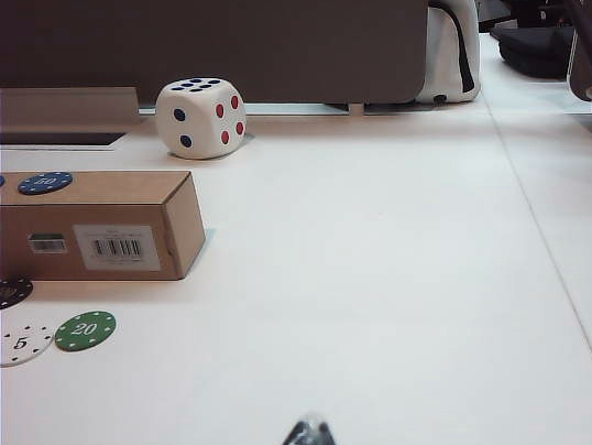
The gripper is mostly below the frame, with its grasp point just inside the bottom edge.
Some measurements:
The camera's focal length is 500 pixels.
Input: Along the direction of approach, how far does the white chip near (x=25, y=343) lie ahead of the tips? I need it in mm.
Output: 181 millimetres.
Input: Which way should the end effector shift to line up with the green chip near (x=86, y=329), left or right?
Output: Left.
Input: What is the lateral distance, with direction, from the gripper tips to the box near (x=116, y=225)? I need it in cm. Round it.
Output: 18 centimetres to the left.
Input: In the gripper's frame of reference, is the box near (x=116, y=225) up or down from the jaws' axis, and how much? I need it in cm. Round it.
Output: 11 centimetres down.
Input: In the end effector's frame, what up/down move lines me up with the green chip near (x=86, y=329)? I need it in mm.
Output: 159 millimetres down.
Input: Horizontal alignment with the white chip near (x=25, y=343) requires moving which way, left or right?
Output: Left.
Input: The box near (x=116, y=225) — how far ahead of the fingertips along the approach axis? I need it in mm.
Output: 256 millimetres.
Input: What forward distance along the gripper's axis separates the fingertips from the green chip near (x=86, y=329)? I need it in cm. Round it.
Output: 19 centimetres.
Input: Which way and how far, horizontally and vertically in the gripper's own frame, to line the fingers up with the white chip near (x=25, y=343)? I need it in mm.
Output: 218 millimetres to the left / 160 millimetres down.
